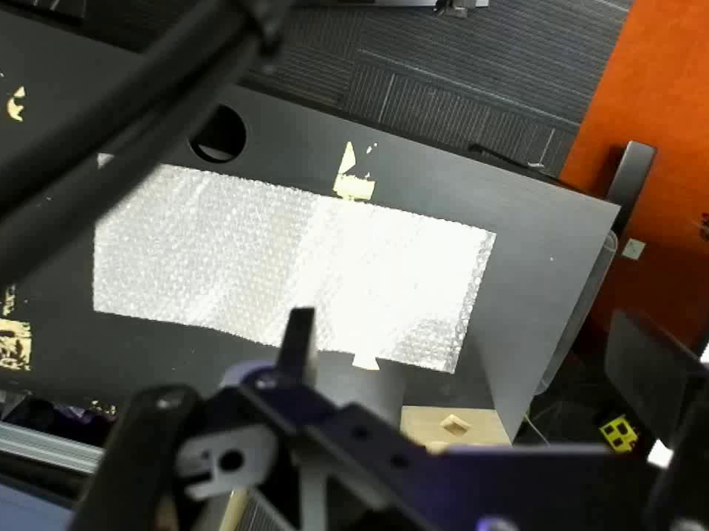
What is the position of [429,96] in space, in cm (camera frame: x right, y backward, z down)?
(20.2, -145.7, -45.5)

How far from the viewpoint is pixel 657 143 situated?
1.515 metres

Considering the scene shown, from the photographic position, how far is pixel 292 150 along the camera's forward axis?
683mm

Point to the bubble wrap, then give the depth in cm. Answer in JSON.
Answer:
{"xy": [296, 270], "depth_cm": 72.9}

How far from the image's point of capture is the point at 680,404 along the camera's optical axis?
0.406ft

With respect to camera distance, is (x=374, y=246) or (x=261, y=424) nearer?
(x=261, y=424)

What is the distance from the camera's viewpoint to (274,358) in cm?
76.9

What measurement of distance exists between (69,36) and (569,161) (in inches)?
51.01

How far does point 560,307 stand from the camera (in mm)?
779

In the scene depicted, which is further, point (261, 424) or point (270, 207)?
point (270, 207)

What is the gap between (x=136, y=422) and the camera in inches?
3.96

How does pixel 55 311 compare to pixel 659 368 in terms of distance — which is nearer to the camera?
pixel 659 368

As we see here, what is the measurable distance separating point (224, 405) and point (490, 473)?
0.057m

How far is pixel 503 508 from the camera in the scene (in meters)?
0.073

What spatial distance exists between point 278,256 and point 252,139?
0.508ft

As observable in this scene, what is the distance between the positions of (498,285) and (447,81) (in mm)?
860

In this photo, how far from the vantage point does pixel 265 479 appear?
0.377ft

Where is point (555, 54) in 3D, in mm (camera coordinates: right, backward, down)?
(533, -1432, -561)
